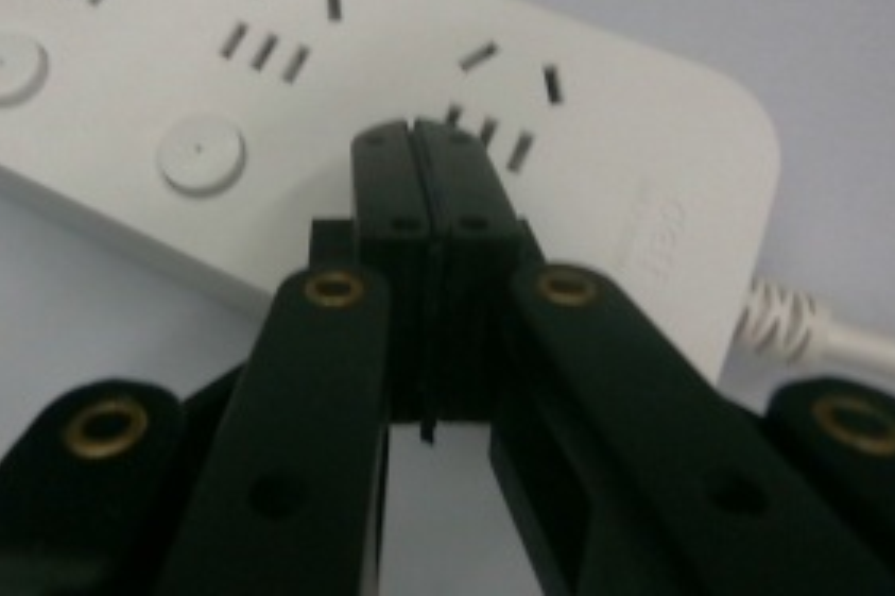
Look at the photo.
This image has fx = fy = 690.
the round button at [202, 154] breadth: 0.014 meters
